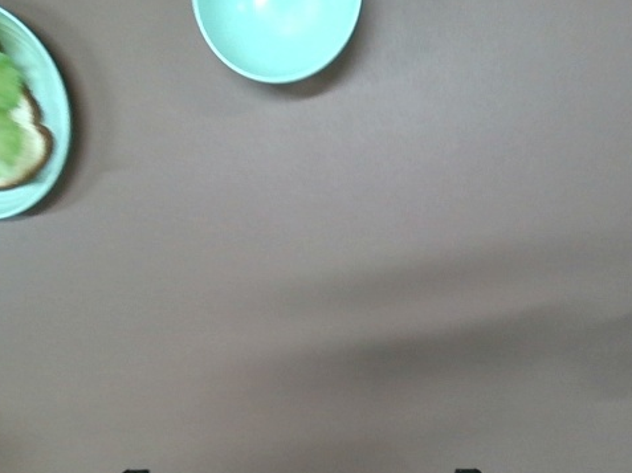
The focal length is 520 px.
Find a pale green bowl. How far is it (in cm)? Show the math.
Pixel: (277, 21)
Endpoints: (198, 23), (355, 23)
Apparent span = 355 − 198 = 157 px
Physical span ≈ 12.7 cm
Distance from the camera = focal length × physical span ÷ apparent span = 520 × 12.7 ÷ 157 = 42.1 cm
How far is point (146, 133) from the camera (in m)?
0.482
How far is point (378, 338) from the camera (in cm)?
50.3
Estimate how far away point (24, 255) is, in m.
0.523
